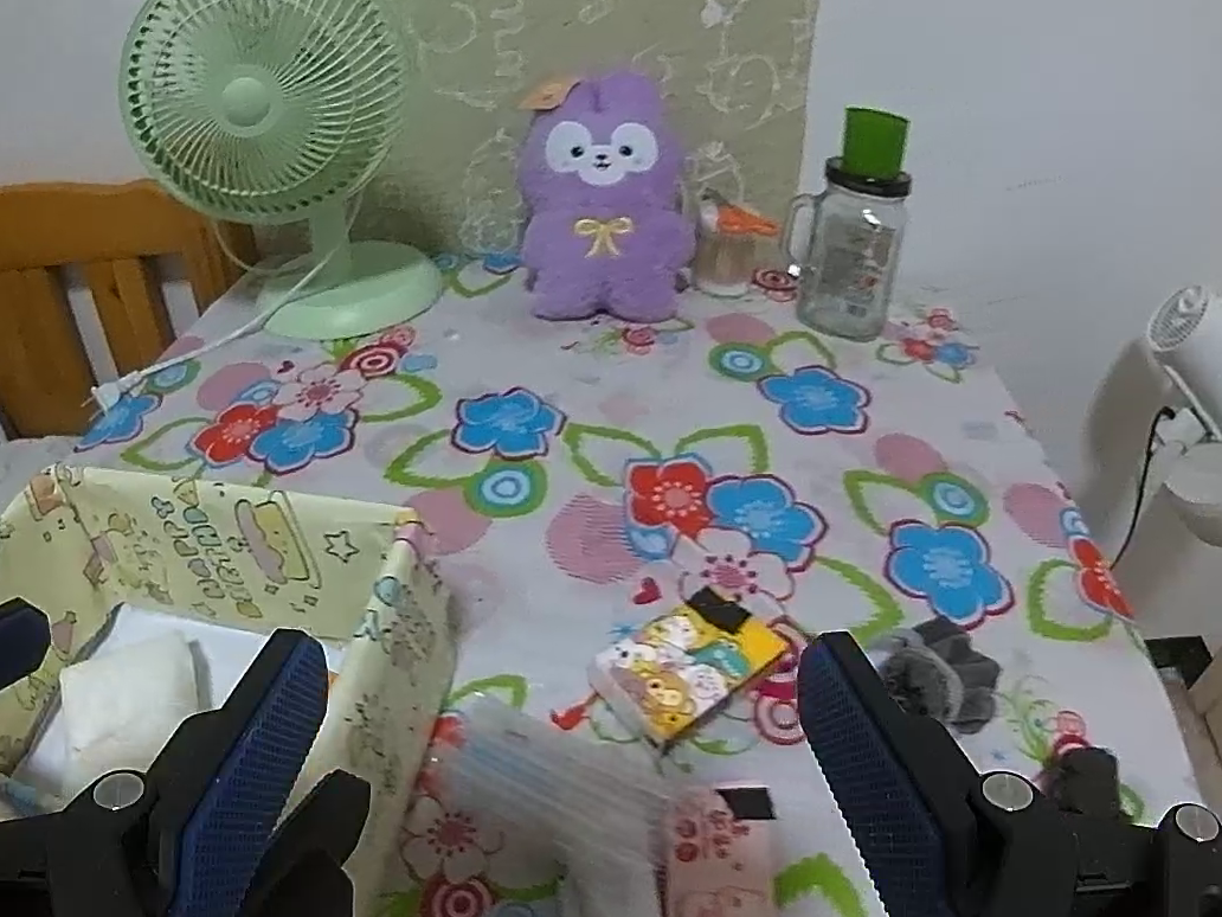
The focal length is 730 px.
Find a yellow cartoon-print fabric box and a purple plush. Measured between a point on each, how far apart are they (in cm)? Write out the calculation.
Yellow cartoon-print fabric box: at (403, 620), depth ≈ 24.3 cm
Purple plush: at (599, 207), depth ≈ 55.5 cm
Gap across the image ≈ 26.3 cm
Depth gap = 55.5 - 24.3 = 31.2 cm
Total distance = √(gap across the image² + depth gap²) = √(26.3² + 31.2²) = 40.8 cm
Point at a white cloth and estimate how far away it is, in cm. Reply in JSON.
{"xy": [605, 916], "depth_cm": 21.9}
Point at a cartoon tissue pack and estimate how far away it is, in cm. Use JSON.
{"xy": [692, 658], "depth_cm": 30.0}
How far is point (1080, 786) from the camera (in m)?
0.229
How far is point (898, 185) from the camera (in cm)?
49.5
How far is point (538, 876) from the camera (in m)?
0.245
